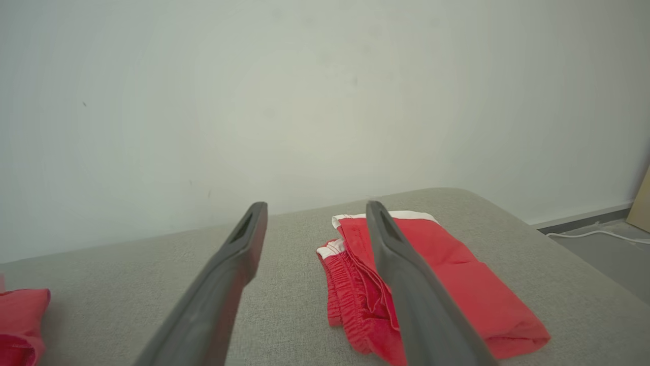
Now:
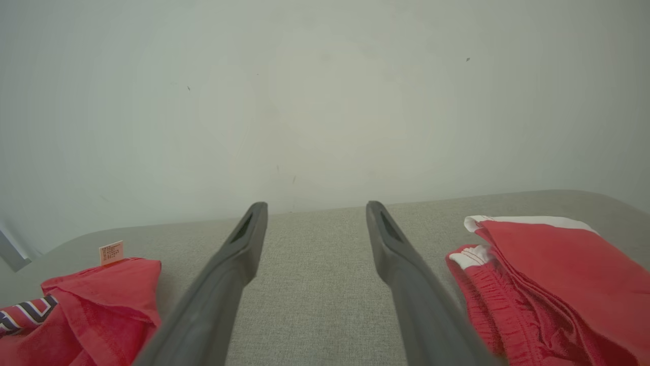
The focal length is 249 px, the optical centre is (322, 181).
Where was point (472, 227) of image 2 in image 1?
[336, 225]
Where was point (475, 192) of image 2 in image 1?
[376, 195]
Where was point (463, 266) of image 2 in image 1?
[323, 257]
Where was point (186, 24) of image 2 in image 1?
[79, 41]
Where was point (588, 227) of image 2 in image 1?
[429, 217]
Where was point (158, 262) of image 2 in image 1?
[46, 290]
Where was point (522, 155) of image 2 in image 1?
[409, 161]
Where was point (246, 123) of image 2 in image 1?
[152, 140]
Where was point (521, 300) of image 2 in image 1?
[358, 277]
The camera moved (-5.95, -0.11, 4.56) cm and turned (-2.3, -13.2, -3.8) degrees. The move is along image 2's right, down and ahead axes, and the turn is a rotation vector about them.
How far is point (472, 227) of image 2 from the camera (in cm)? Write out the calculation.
Same point in image 1: (336, 225)
Lens distortion: small
Corrected for the turn = (336, 225) rotated by (2.3, 13.2, 3.8) degrees = (392, 219)
Disparity in x = 392 − 472 = -80 px
Pixels from centre = 392 − 322 = 70 px
Depth = (focal length × move right − pixels from centre × move ahead) / disparity = (249 × (-5.95) − 70 × 4.56) / (-80) = (-1481.55 − 319.2) / (-80) = -1800.75 / (-80) = 22.5 cm
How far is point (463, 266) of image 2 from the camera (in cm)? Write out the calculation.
Same point in image 1: (323, 257)
Lens distortion: small
Corrected for the turn = (323, 257) rotated by (2.3, 13.2, 3.8) degrees = (376, 250)
Disparity in x = 376 − 463 = -87 px
Pixels from centre = 376 − 322 = 54 px
Depth = (focal length × move right − pixels from centre × move ahead) / disparity = (249 × (-5.95) − 54 × 4.56) / (-87) = (-1481.55 − 246.24) / (-87) = -1727.79 / (-87) = 19.9 cm
